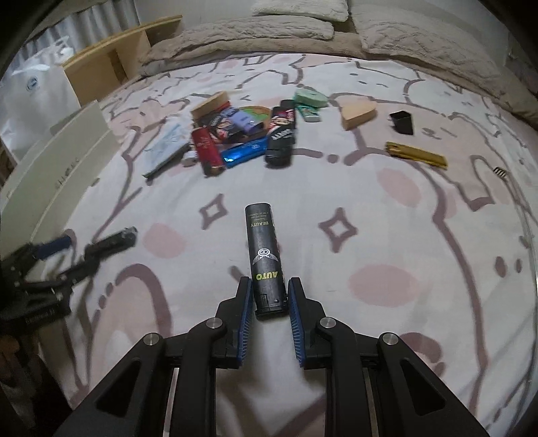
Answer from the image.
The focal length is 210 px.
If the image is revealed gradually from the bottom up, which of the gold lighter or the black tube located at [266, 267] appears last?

The gold lighter.

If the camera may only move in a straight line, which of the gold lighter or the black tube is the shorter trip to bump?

The black tube.

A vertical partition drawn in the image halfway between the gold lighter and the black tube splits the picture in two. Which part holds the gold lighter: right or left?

Right.

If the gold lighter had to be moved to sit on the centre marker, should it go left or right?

Left.

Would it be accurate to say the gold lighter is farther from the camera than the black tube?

Yes.

